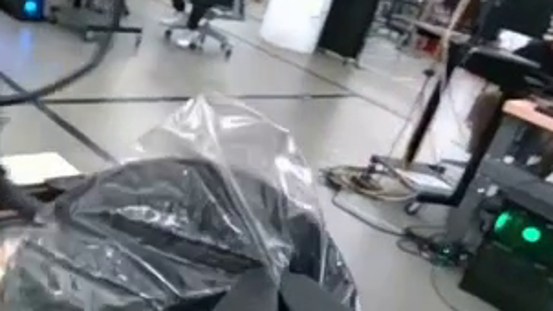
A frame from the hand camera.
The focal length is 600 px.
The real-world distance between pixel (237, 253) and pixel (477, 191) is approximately 3.3 m.
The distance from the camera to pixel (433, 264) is 3.1 m.
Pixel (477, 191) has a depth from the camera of 3.2 m.
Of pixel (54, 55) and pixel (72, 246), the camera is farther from pixel (54, 55).
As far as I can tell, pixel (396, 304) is 2.6 m from the camera.
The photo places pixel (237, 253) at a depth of 0.1 m.
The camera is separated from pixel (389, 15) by 6.3 m.
